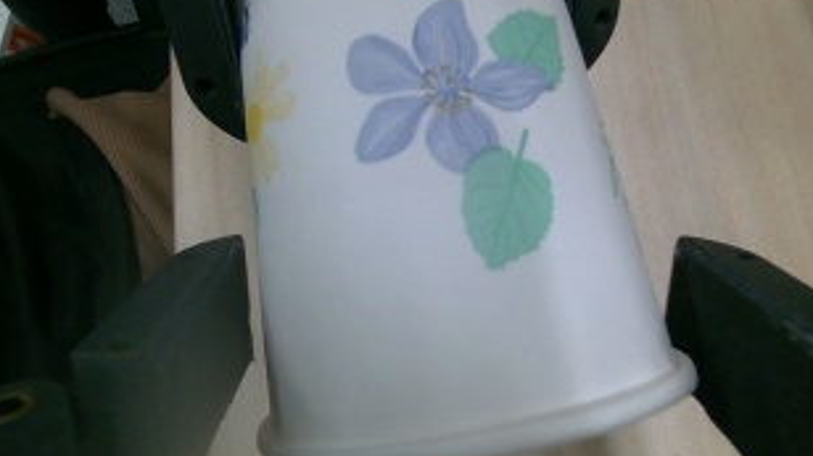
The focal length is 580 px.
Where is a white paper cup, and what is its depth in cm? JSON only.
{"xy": [465, 333], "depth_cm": 6.3}
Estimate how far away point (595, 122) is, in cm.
7.7
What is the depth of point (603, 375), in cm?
6.4
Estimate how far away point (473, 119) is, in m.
0.069
